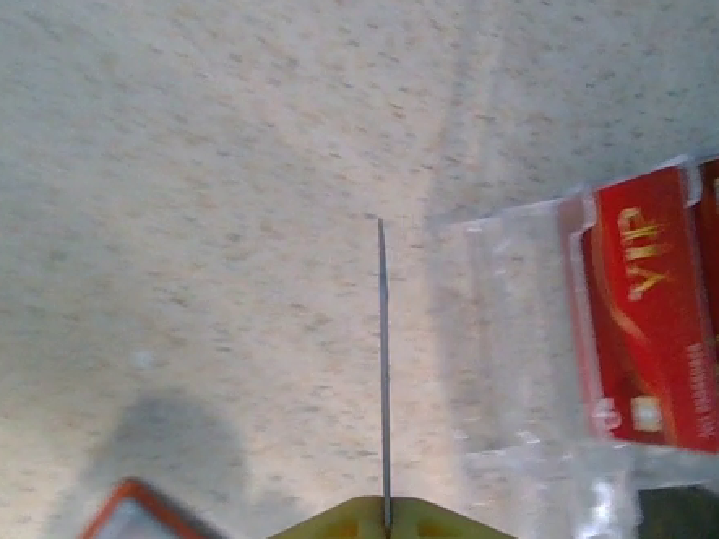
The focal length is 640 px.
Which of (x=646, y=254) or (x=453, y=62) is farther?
(x=453, y=62)

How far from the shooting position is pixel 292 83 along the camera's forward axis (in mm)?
296

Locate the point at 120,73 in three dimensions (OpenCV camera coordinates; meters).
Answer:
(-0.112, -0.092, 0.306)

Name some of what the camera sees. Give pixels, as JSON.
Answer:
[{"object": "clear rack", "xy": [516, 336]}]

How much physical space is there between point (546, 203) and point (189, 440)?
0.633ft

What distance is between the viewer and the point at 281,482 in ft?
0.930

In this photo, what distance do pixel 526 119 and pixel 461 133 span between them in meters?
0.029

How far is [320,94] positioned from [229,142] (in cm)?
4.7

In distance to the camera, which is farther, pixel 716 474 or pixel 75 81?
pixel 75 81

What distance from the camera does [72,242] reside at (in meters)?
0.303

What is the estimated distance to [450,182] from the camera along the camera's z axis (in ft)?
0.932

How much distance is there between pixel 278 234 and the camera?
11.48 inches

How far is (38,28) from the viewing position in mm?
312

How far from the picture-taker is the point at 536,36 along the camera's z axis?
284 mm

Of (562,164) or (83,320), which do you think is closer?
(562,164)

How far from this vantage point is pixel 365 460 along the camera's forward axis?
0.918 ft

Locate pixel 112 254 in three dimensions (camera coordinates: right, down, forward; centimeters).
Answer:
(-11.5, -0.7, 30.0)

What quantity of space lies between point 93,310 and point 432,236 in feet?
0.529
